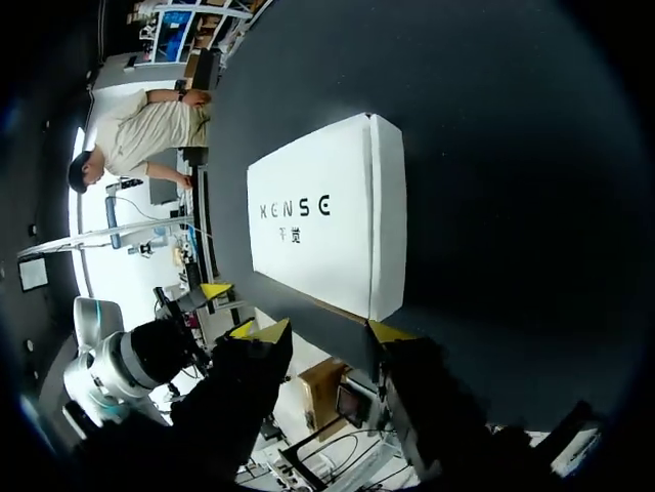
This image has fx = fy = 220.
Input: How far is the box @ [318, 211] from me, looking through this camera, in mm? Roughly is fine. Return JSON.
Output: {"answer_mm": 147}
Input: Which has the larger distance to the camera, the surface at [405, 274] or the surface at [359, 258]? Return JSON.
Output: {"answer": "surface at [405, 274]"}
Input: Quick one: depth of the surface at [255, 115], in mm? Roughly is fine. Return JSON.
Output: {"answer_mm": 311}
